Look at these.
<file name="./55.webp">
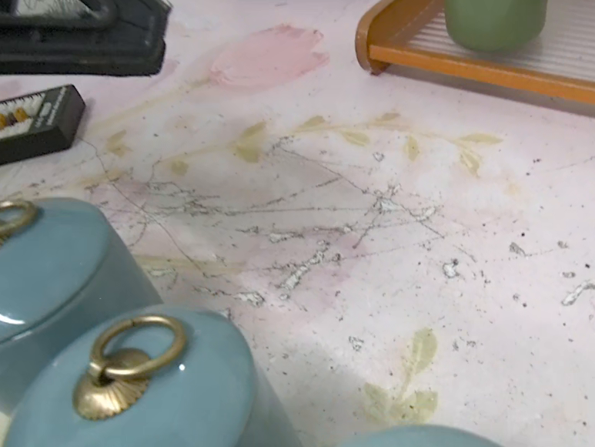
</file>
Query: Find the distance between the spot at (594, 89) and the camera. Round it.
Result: About 30 centimetres.
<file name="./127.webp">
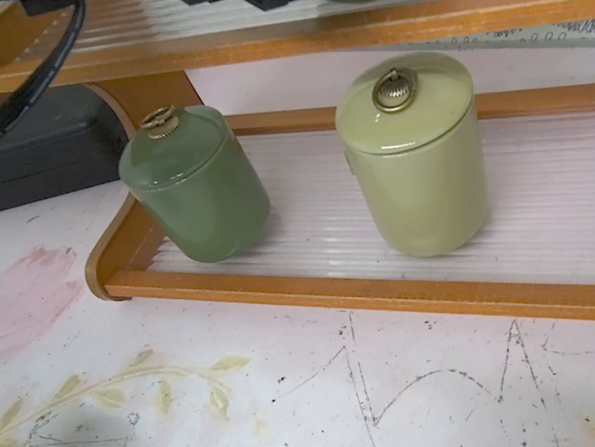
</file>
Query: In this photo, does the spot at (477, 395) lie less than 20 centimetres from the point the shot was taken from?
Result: No.
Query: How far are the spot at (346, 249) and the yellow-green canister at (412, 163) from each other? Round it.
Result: About 11 centimetres.
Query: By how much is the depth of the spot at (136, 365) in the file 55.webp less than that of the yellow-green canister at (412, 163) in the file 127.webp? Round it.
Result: 12 centimetres.
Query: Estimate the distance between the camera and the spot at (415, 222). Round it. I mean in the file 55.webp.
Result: About 30 centimetres.
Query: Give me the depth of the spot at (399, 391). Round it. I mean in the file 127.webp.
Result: About 29 centimetres.
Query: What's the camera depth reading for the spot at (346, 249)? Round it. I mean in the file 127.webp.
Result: About 37 centimetres.
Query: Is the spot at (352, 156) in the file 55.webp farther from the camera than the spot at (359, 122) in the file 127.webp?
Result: Yes.
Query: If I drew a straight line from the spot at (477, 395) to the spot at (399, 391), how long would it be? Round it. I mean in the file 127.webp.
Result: About 5 centimetres.
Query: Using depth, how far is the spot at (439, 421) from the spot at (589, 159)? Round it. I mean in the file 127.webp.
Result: About 20 centimetres.
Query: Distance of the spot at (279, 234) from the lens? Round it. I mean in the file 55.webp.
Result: About 32 centimetres.
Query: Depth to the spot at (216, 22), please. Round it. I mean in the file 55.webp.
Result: About 58 centimetres.
